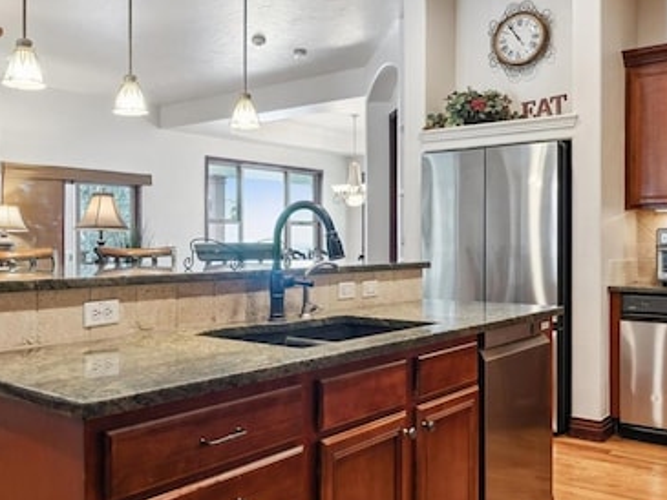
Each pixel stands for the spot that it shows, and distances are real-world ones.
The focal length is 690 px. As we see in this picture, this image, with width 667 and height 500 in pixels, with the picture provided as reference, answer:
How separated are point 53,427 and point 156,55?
568cm

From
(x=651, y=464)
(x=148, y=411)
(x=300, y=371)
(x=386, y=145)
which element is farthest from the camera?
(x=386, y=145)

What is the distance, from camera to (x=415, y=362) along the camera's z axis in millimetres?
2101

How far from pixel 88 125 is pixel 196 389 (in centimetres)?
723

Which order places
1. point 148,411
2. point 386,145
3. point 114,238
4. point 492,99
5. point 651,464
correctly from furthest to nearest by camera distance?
point 114,238 > point 386,145 > point 492,99 > point 651,464 > point 148,411

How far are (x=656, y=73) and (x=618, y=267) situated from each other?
1179 mm

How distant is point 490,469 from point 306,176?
29.2ft

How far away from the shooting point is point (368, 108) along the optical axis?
6815 mm

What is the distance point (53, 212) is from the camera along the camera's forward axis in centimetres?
753

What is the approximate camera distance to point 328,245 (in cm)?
242

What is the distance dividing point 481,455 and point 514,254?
6.66 ft

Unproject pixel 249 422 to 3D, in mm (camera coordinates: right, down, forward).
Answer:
(-191, 388, 1544)

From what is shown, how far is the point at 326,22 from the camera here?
553 centimetres

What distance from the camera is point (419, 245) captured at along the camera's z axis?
183 inches

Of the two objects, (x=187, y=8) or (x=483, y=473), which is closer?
(x=483, y=473)

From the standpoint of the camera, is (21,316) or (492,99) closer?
(21,316)

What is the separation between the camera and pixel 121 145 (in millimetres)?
8240

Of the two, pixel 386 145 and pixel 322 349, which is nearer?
pixel 322 349

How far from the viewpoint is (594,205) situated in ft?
13.3

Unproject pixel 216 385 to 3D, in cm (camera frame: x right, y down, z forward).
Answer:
(-25, 28, 143)

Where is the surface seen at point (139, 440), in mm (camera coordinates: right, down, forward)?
(-371, 365, 1300)

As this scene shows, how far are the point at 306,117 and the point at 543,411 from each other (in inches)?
288

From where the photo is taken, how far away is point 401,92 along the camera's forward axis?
16.0 ft
